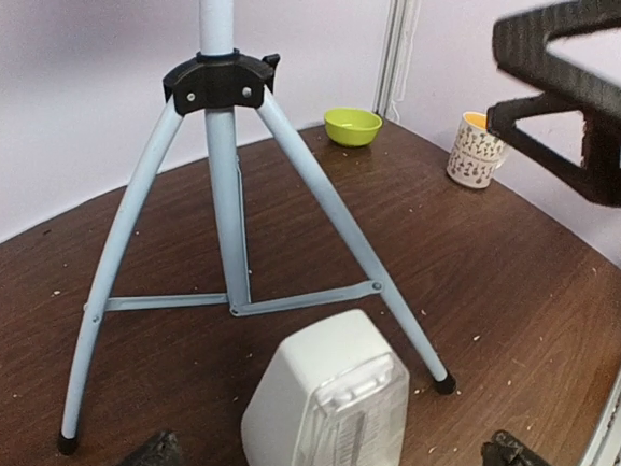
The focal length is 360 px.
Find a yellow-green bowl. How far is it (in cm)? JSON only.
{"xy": [356, 135], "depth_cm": 62.8}
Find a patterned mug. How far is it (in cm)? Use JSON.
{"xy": [478, 153], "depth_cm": 55.9}
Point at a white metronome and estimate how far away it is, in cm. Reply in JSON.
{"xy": [323, 425], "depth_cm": 12.5}
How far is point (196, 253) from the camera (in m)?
0.433
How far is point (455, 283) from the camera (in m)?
0.442
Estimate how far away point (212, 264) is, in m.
0.424
